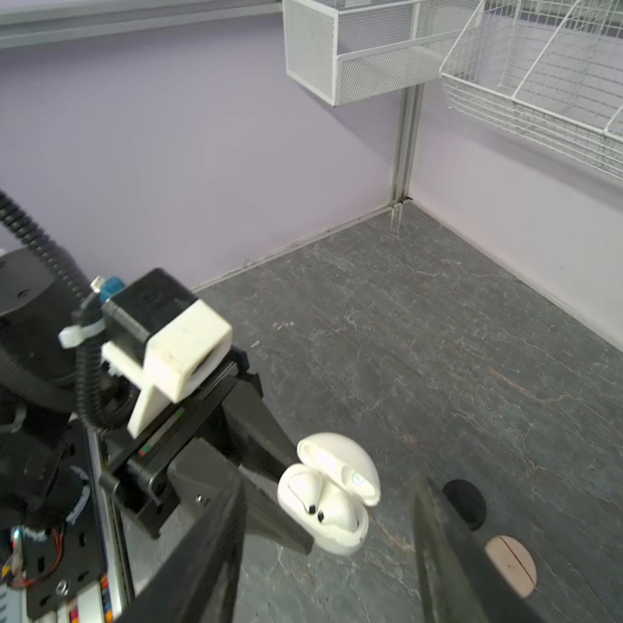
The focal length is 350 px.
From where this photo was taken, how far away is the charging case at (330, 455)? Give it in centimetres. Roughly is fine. 18 cm
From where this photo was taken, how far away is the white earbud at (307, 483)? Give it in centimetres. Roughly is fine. 17 cm
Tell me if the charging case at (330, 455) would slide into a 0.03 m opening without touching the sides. No
